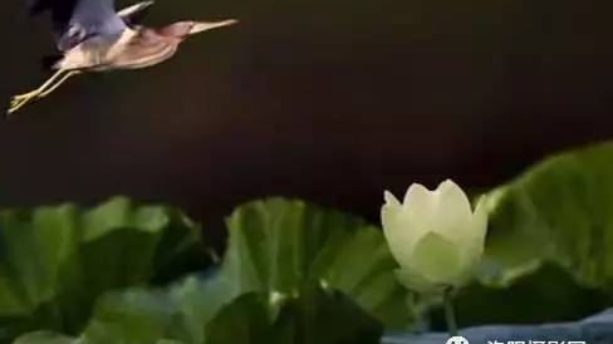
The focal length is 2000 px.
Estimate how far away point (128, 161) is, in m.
2.61
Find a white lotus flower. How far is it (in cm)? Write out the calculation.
Position in the image: (435, 235)
Edges: (415, 183), (452, 285)
Size in pixels = √((452 − 415)² + (285 − 183)²) = 109 px
True size ≈ 11.4 cm
Depth = focal length × true size / size in pixels = 2000 × 11.4 / 109 = 209.2 cm
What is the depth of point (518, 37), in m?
2.52
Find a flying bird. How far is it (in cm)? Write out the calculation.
Position in the image: (101, 32)
Edges: (55, 39), (231, 19)
Size in pixels = √((231 − 55)² + (39 − 19)²) = 177 px
True size ≈ 22.6 cm
Depth = focal length × true size / size in pixels = 2000 × 22.6 / 177 = 255.4 cm
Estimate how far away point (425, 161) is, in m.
2.55
